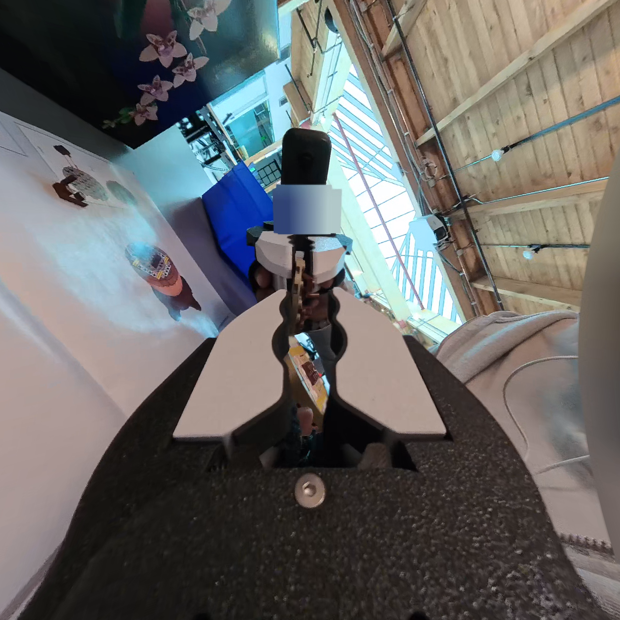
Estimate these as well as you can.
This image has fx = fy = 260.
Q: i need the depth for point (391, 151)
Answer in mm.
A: That's 4095 mm.
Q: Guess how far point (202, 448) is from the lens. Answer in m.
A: Depth: 0.062 m.
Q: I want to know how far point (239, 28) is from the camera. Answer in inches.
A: Estimated at 8.6 in.
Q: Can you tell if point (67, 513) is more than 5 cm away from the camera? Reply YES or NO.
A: YES
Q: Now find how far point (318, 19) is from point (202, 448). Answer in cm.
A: That's roughly 615.8 cm.
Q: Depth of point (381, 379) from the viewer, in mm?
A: 77 mm from the camera.
